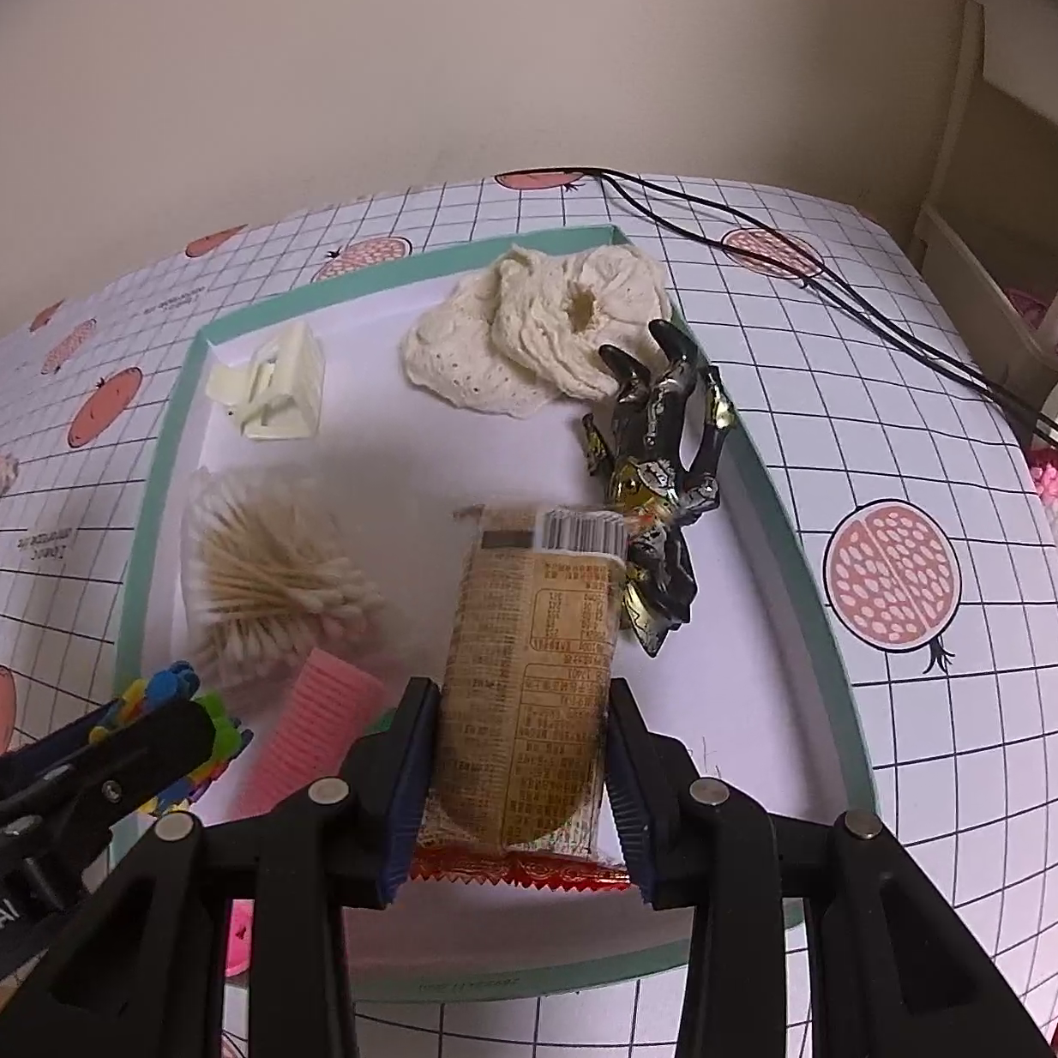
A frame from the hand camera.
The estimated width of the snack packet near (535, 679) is 1.3 in.
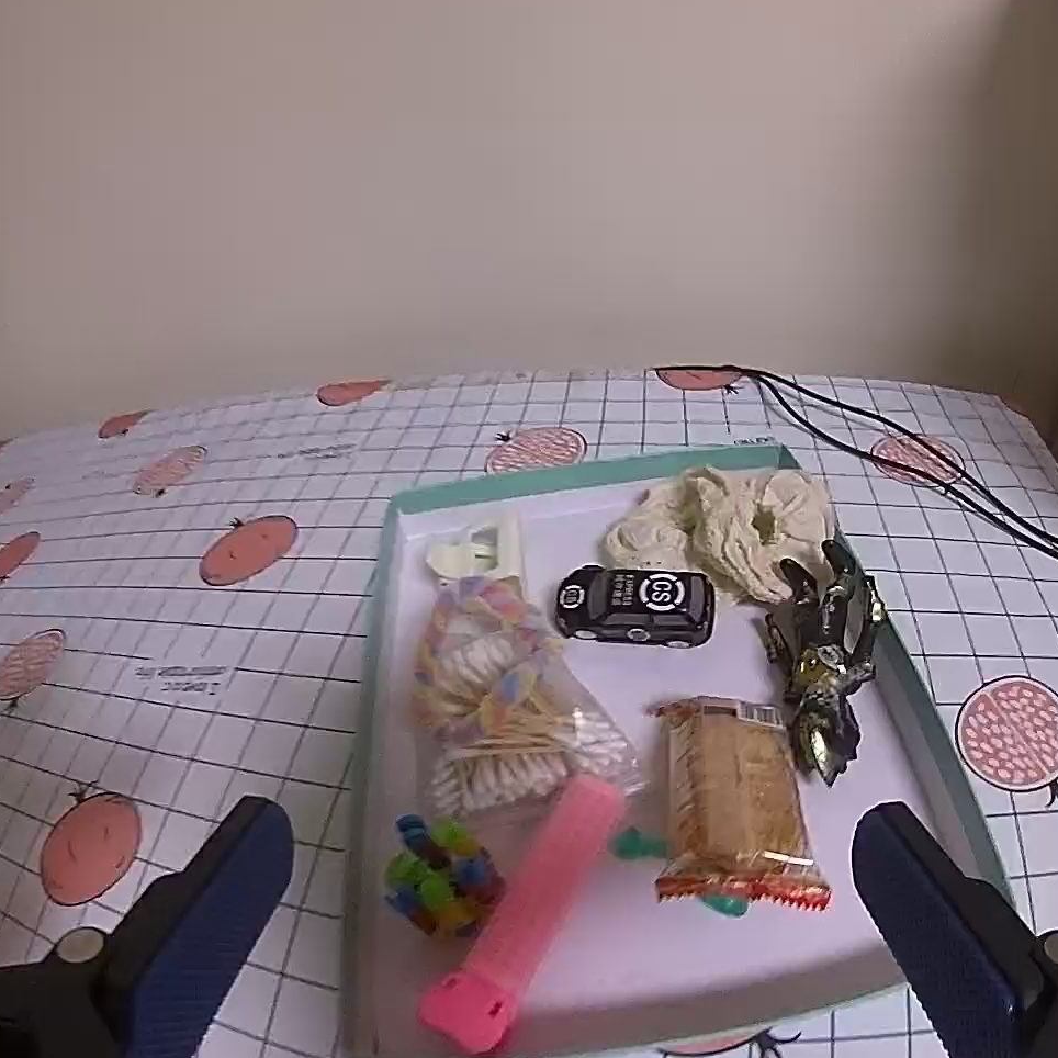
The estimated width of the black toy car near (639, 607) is 1.4 in.
